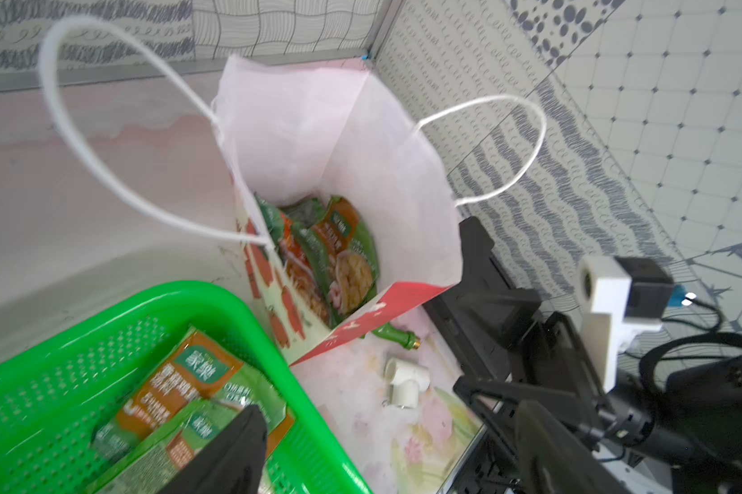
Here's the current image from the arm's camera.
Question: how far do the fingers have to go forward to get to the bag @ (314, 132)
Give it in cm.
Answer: 26.3 centimeters along the approach axis.

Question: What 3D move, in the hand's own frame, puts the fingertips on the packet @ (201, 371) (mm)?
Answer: Move 188 millimeters to the left, 147 millimeters down and 153 millimeters forward.

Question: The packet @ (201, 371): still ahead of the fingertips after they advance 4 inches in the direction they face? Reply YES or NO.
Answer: YES.

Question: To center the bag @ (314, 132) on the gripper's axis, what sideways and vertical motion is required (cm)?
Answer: The alignment correction needed for the bag @ (314, 132) in the end effector's frame is 7.8 centimeters to the left and 4.9 centimeters up.

